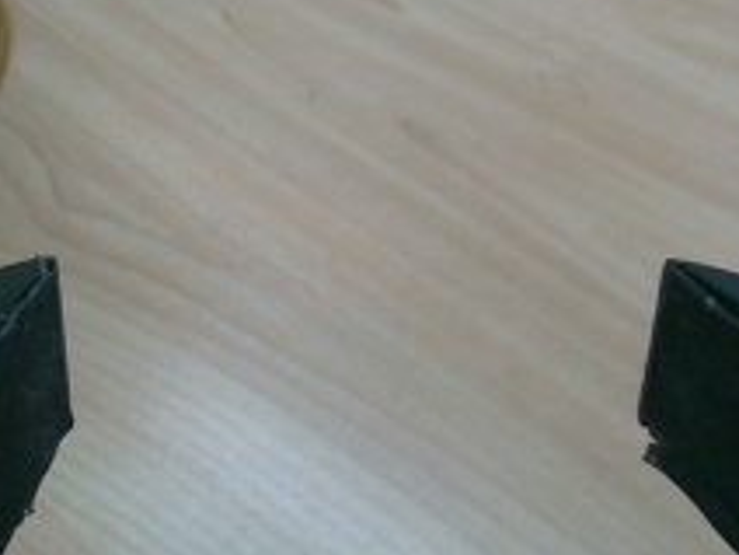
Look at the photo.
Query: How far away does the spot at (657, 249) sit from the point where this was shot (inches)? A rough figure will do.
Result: 11 in.
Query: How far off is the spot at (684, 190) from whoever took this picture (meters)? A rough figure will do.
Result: Estimated at 0.28 m.
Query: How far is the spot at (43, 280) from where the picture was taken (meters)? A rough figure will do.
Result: Looks like 0.09 m.
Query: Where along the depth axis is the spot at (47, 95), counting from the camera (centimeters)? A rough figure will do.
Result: 27 cm or so.
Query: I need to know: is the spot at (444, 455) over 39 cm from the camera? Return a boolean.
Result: false
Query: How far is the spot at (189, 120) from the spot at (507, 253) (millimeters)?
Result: That's roughly 124 mm.
